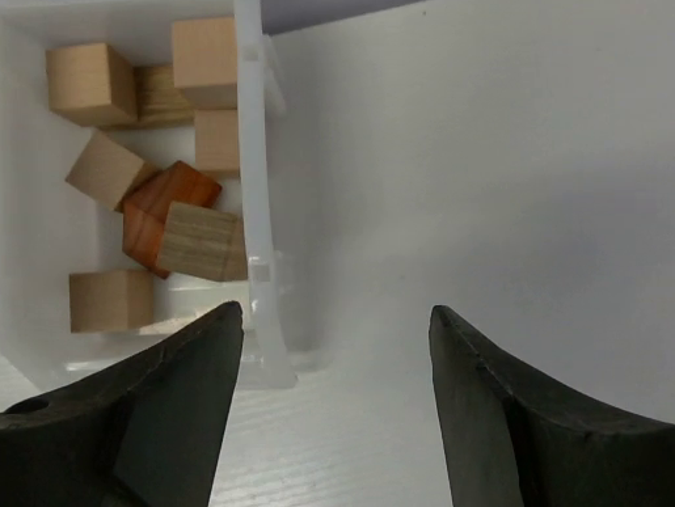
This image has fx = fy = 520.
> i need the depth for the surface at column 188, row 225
23.7 centimetres
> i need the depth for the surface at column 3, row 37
22.1 centimetres
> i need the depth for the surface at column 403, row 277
27.6 centimetres
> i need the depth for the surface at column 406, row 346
27.5 centimetres
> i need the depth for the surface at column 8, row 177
21.6 centimetres
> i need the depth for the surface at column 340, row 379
27.6 centimetres
